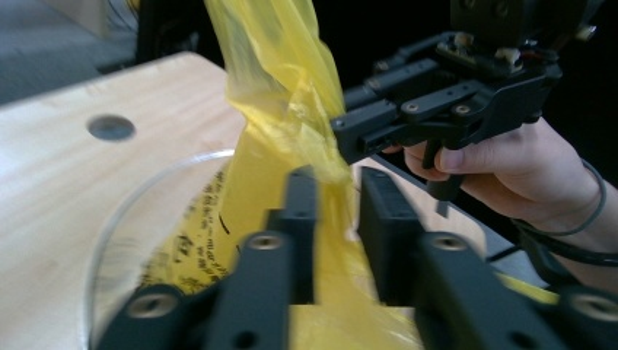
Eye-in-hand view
- Which one is more in the foreground, the spot at pixel [22, 73] or the spot at pixel [254, 72]?
- The spot at pixel [254, 72]
- Which sits further from the lens, the spot at pixel [414, 51] or the spot at pixel [312, 218]?
- The spot at pixel [414, 51]
- How much farther into the scene does the spot at pixel [585, 251] lie than the spot at pixel [311, 54]?
- ~8 centimetres
- For the log: distance between the spot at pixel [254, 72] and the spot at pixel [312, 218]?
- ~10 centimetres
